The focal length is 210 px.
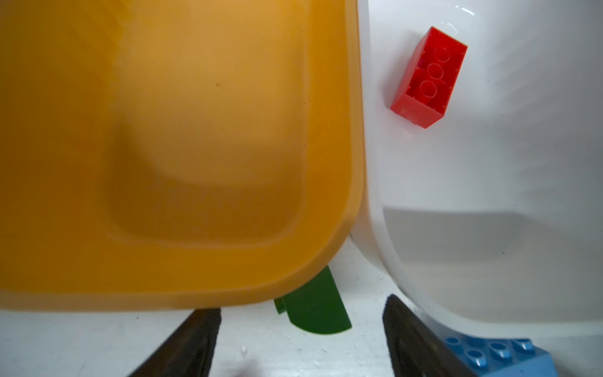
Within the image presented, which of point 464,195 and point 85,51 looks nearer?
point 85,51

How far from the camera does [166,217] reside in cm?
13.7

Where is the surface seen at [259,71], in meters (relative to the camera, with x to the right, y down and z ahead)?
(-0.031, -0.081, 0.163)

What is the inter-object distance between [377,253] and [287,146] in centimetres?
9.4

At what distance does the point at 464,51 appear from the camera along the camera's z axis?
160mm

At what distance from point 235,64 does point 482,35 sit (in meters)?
0.22

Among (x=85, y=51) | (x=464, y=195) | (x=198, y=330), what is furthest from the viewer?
(x=464, y=195)

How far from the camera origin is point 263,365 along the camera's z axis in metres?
0.13

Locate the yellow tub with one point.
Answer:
[195,294]

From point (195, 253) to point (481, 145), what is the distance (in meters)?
0.23

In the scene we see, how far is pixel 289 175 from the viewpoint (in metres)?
0.15

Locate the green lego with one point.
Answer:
(315, 310)

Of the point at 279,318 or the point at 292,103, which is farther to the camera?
the point at 292,103

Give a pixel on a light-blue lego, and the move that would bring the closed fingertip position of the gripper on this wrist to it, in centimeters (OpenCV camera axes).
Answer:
(499, 359), offset (11.5, 4.3, 2.7)

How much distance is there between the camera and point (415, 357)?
0.07m

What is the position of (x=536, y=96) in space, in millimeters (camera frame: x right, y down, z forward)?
(179, -62, 160)

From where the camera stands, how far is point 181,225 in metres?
0.14

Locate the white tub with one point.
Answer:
(489, 294)

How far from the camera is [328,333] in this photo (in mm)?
110

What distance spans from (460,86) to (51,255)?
285 millimetres

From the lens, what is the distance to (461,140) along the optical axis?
172 millimetres
